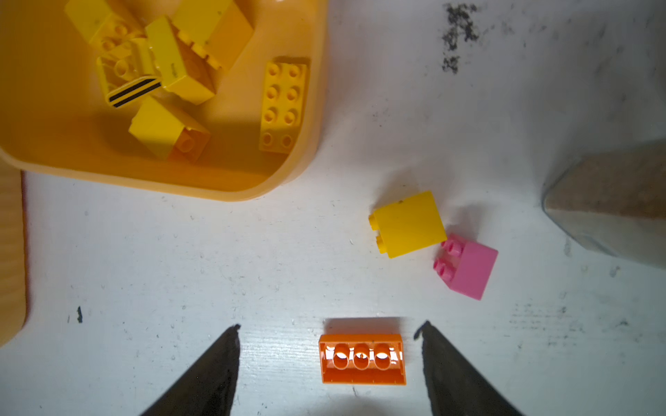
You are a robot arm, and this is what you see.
<question>Suppose the image is a map with north at the top. Is the pink lego located at (466, 262) north of the yellow brick located at (285, 81)?</question>
<answer>No</answer>
<question>Copying the photo's arrangement of the yellow brick located at (285, 81) and the pink lego located at (466, 262) onto a shelf, which side would the pink lego located at (466, 262) occupy, right or left?</question>
<answer>Right</answer>
<question>Suppose you stand behind the camera facing the same way. Which shoulder, left or right, is the pink lego located at (466, 262) closer to?</question>
<answer>Right</answer>
<question>Which side of the photo, bottom or top, should a crop start from so that the yellow brick located at (285, 81) disappears before the pink lego located at (466, 262)?</question>
<answer>Top</answer>
<question>Which way could the yellow block located at (408, 224) slide in the image and risk hitting the yellow brick located at (285, 81), left or right?</question>
<answer>Left</answer>
